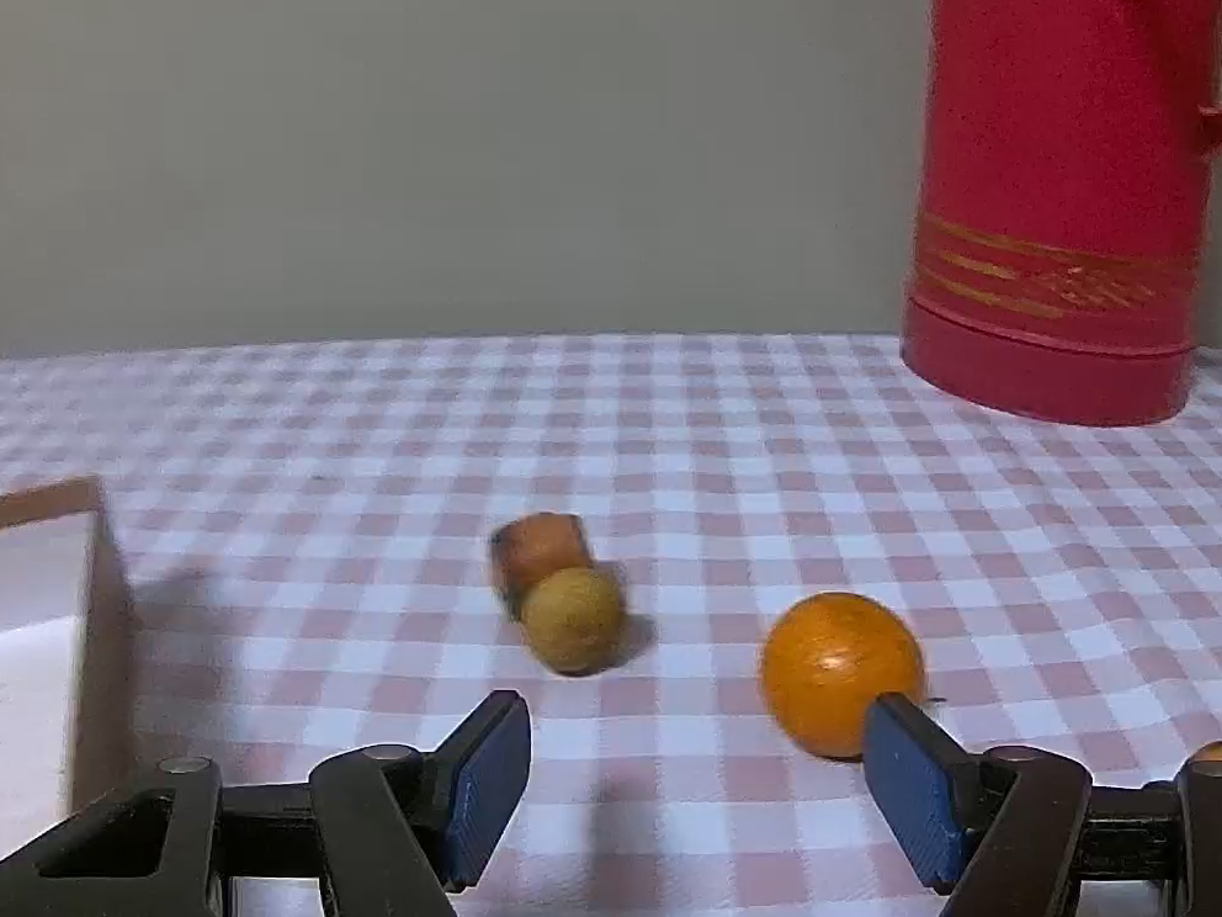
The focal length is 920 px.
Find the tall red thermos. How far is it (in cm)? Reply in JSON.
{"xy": [1080, 58], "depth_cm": 32.3}
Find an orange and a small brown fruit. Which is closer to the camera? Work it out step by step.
Orange: pixel (840, 671), depth ≈ 19.3 cm
Small brown fruit: pixel (545, 551), depth ≈ 23.9 cm
Comparison: 19.3 < 23.9
Closer to the camera: orange
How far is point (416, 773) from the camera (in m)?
0.104
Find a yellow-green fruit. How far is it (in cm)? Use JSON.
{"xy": [575, 619], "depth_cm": 22.3}
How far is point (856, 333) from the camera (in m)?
0.521
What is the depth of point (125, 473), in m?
0.325
